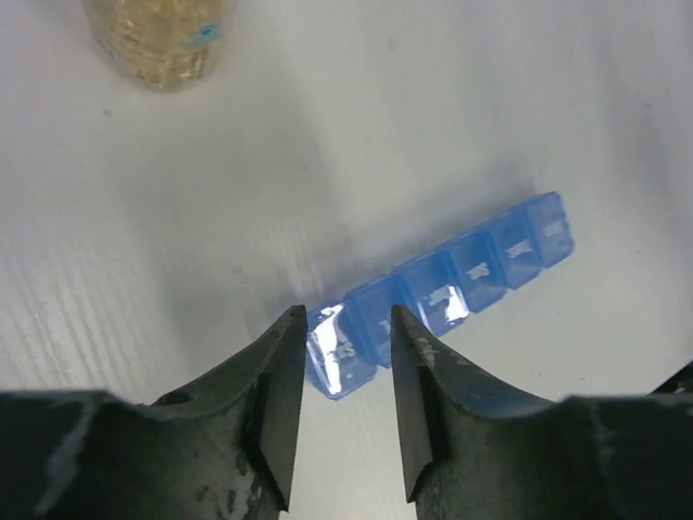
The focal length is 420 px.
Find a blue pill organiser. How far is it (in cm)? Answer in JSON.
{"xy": [458, 278], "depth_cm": 21.1}
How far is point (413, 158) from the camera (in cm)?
22.7
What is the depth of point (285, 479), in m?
0.102
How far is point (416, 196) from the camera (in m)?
0.227
